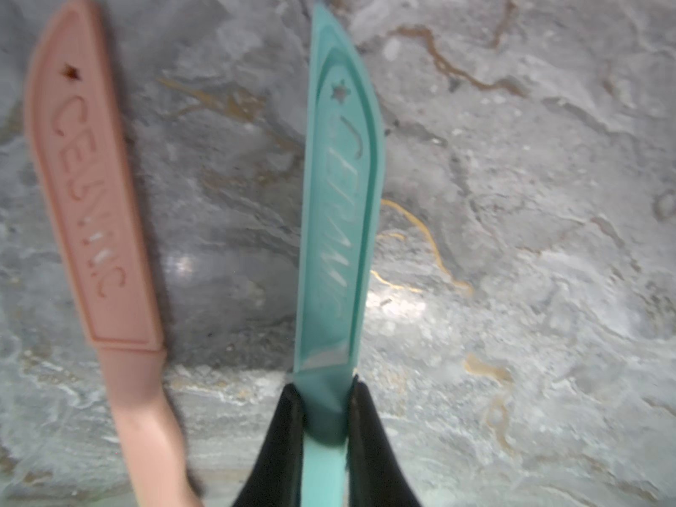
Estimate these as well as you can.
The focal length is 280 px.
Pixel (141, 430): less than 200 millimetres from camera? Answer in JSON.
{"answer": true}
Compare the depth of pixel (270, 405) and pixel (283, 229). Which is farther? Answer in JSON.
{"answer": "pixel (270, 405)"}
Calculate the distance from pixel (283, 229) to pixel (1, 134). (Unit: millimetres) Answer in JSON.
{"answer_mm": 75}
Verify: pixel (428, 17) has smaller depth from the camera than pixel (211, 331). Answer in JSON.
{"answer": true}
